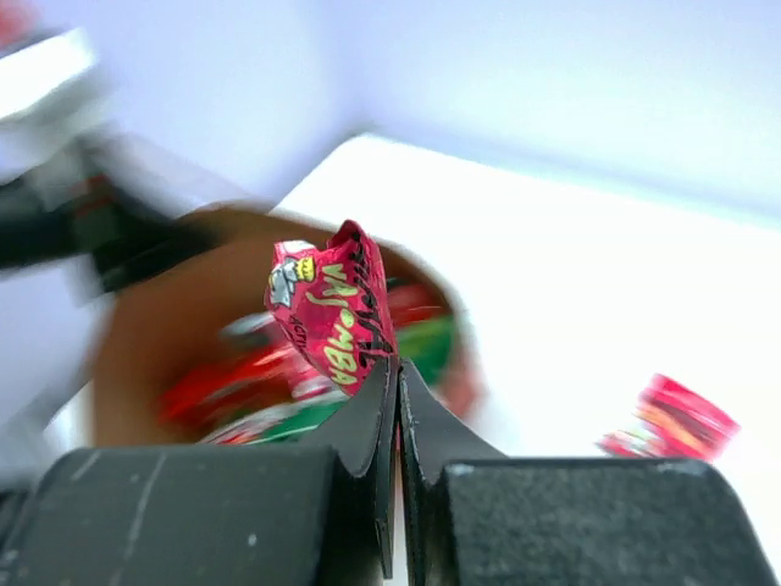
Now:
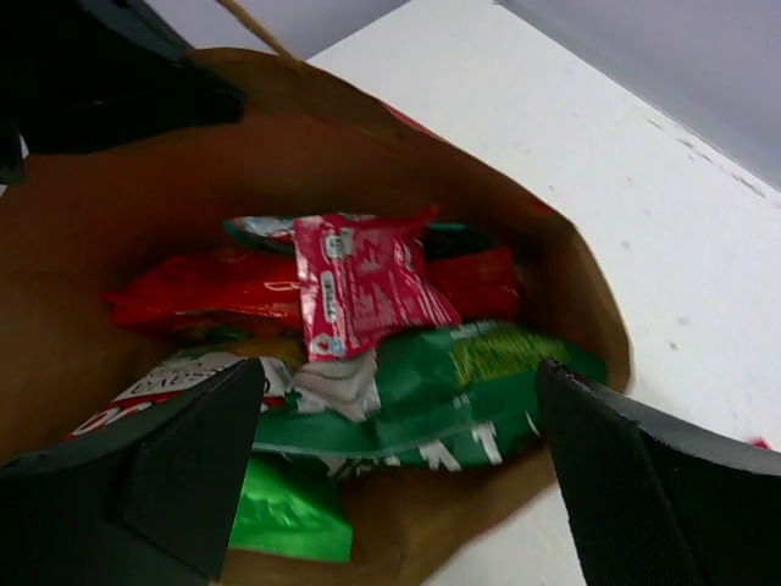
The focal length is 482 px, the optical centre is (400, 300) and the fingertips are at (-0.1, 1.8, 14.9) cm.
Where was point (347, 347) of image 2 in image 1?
[318, 384]
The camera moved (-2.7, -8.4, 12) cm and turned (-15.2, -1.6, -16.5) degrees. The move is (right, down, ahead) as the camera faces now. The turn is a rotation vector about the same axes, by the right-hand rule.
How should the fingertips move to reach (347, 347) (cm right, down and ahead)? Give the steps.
Same point in image 1: (318, 384)
Lens distortion: small
Without the rotation = (318, 384) rotated by (15.2, 1.6, 16.5) degrees = (330, 232)
Shift in y = 232 − 347 = -115 px
Pixels from centre = 232 − 300 = -68 px
Depth = (focal length × move down − pixels from centre × move ahead) ÷ shift = (482 × (-8.4) − (-68) × 12) ÷ (-115) = (-4048.8 − (-816)) ÷ (-115) = -3232.8 ÷ (-115) = 28.1 cm
Right of the camera = (x − centre x) × depth ÷ focal length = (347 − 400) × 28.1 ÷ 482 = -3.1 cm
Down from the camera = (y − centre y) × depth ÷ focal length = (347 − 300) × 28.1 ÷ 482 = 2.7 cm
Offset = (right, down, depth) − fingertips = (-3.1, 2.7, 28.1) − (-0.1, 1.8, 14.9) = (-3.0, 0.9, 13.2) cm
Would closing now pinch that exact spot? no
